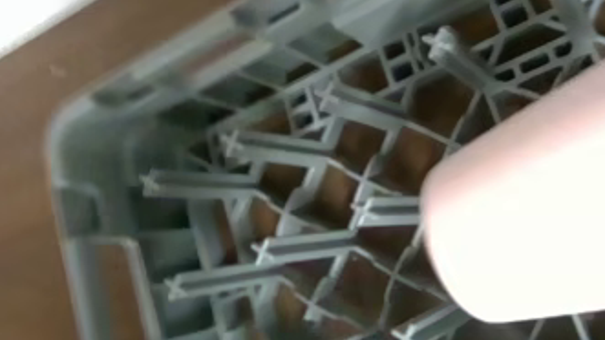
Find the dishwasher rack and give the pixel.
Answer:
(112, 289)

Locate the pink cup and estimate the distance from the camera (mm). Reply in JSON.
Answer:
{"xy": [594, 192], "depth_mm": 143}

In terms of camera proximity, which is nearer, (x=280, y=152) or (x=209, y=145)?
(x=280, y=152)

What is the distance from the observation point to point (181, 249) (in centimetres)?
38.3

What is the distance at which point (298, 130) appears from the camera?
1.173 ft

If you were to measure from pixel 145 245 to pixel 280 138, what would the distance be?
4.29 inches

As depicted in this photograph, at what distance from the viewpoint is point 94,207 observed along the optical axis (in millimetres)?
340

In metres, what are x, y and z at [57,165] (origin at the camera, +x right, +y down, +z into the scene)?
(-0.126, -0.003, 0.334)

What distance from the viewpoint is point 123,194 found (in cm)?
35.8

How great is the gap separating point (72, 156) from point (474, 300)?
0.239m

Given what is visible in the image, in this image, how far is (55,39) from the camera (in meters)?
0.505

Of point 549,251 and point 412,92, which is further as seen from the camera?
point 412,92

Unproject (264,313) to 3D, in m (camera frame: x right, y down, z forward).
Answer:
(-0.021, 0.086, 0.370)

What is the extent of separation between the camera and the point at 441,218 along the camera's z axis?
7.27 inches

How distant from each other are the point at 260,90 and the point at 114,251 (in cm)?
12.2

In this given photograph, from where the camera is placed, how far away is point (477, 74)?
274 millimetres

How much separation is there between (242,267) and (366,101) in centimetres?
12.1

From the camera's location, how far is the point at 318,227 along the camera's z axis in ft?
1.133

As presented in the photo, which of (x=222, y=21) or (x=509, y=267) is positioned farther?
(x=222, y=21)
